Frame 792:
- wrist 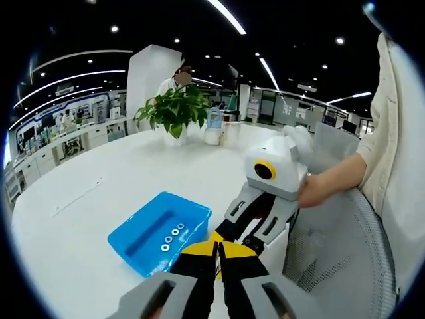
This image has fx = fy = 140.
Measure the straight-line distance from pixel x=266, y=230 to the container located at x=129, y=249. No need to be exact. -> 0.24 meters
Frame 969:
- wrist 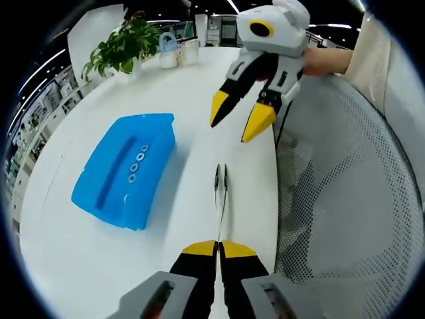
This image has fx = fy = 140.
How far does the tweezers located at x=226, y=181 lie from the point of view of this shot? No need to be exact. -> 0.19 meters
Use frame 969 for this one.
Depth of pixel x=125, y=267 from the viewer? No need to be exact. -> 0.12 meters
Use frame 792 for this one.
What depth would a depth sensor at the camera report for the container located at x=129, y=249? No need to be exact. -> 0.19 meters
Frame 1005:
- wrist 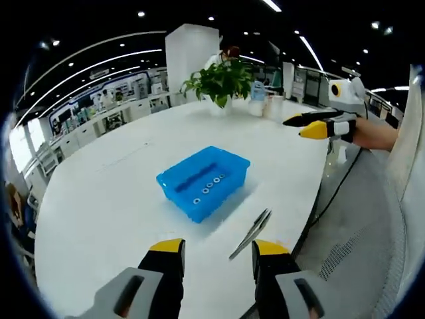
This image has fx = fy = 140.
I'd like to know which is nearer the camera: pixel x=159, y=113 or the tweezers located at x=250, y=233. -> the tweezers located at x=250, y=233
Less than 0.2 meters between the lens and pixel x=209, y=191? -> no
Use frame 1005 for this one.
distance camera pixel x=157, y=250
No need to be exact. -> 0.08 meters
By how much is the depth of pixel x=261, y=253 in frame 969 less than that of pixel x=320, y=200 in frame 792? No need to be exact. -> 0.04 meters
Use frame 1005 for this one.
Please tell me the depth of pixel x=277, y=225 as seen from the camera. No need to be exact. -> 0.23 meters
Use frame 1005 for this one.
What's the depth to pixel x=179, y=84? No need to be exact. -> 2.57 meters
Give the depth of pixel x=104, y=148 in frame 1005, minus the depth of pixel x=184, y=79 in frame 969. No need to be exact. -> 0.12 meters
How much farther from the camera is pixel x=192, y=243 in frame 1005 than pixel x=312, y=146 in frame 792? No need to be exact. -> 0.08 meters
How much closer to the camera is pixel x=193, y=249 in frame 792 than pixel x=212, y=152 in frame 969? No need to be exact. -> 0.13 meters
